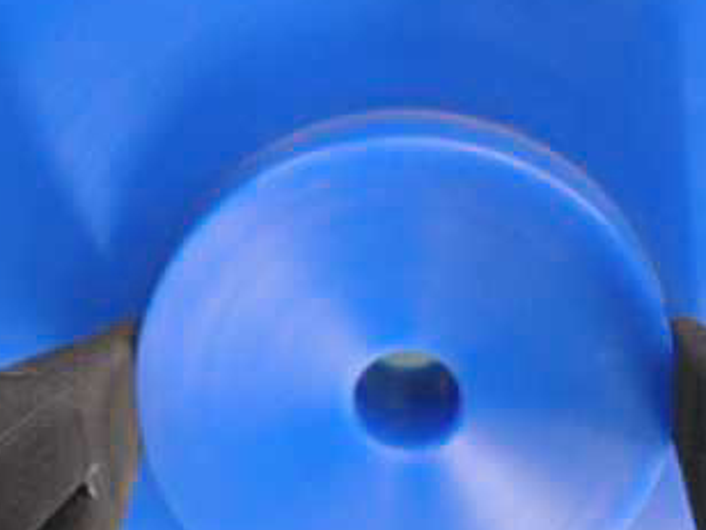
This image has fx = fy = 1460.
the point at (677, 505) or the point at (60, 503) nearer to camera
Reply in plain English. the point at (60, 503)
How far away does the point at (143, 427) sit from the point where this was shot (millimetres)? Reply in plain English. The camera is 164 mm from the point at (143, 427).
What distance is the point at (645, 409) from the camera at (millimetres)? Reply in plain English. Looks like 161 mm.
How far back from the lens is the point at (51, 499) (millimetres)? Reply in plain English. It's roughly 137 mm from the lens.
The point at (108, 333) or the point at (26, 489): which one is nearer the camera? Reply in plain English. It's the point at (26, 489).
